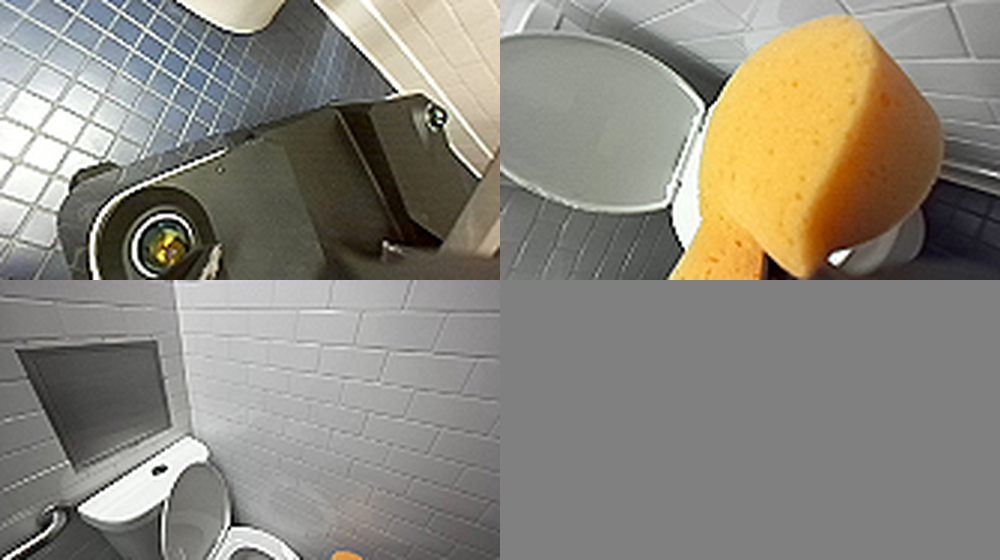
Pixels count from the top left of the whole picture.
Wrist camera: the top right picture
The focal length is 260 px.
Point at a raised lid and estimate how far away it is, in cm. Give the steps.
Pixel: (582, 120)
Edges: (602, 40), (602, 209)
Apparent size = 209 − 40 = 169 px
True size ≈ 37.2 cm
Depth = focal length × true size ÷ apparent size = 260 × 37.2 ÷ 169 = 57.2 cm
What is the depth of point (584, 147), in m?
0.577
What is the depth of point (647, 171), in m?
0.625
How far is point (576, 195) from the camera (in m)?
0.552
